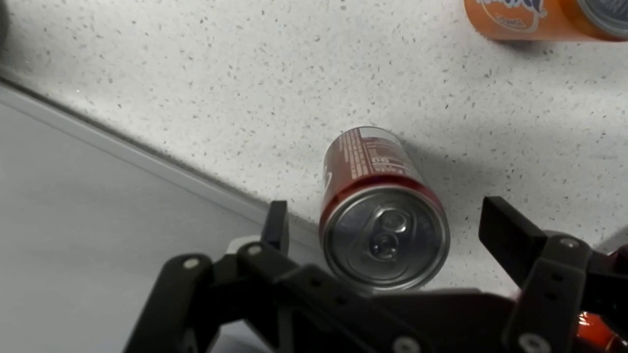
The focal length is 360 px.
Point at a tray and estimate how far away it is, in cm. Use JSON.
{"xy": [97, 195], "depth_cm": 26.2}
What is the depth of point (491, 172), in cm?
24.5
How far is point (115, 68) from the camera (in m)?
0.233
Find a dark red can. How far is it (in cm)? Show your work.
Pixel: (378, 181)
Edges: (321, 204), (445, 213)
Span in pixels = √((445 - 321)² + (213 - 204)²) = 124 px
Actual span ≈ 4.9 cm
Depth = focal length · actual span / span in pixels = 360 · 4.9 / 124 = 14.2 cm
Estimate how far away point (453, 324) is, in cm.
8.6
